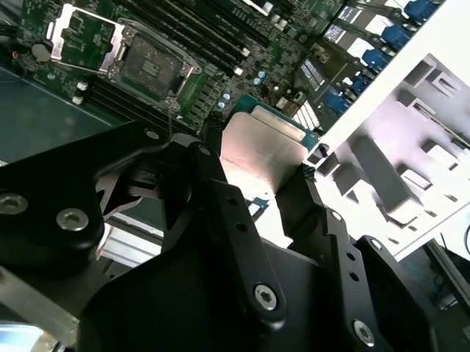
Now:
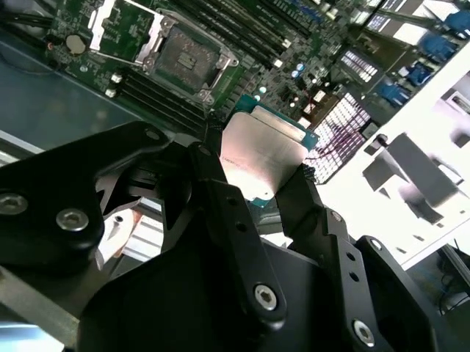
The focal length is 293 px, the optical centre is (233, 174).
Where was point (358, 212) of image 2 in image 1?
hidden
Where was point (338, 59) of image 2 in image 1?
[298, 66]
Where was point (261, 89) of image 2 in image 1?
[224, 96]
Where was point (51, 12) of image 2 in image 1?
[17, 21]
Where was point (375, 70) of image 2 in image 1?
[323, 80]
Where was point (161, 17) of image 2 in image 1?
[122, 27]
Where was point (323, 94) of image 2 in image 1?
[285, 101]
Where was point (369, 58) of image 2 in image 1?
[319, 68]
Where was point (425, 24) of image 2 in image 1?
[367, 36]
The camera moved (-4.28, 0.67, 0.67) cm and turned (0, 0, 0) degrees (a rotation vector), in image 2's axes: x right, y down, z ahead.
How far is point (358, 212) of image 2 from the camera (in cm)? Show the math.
In image 1: hidden, so can't triangulate
Depth by eye ~ 48.8 cm
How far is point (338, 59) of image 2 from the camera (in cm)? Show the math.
In image 1: (298, 66)
Lens distortion: small
With the camera's turn undone = (298, 66) rotated by (0, 0, 0) degrees = (298, 66)
Parallax in x = 298 - 338 = -40 px
Pixels from centre = 298 - 233 = 65 px
Depth = (focal length * move right - pixels from centre * move ahead) / parallax = (293 * (-4.28) - 65 * 0.67) / (-40) = (-1254.04 - 43.55) / (-40) = -1297.59 / (-40) = 32.4 cm
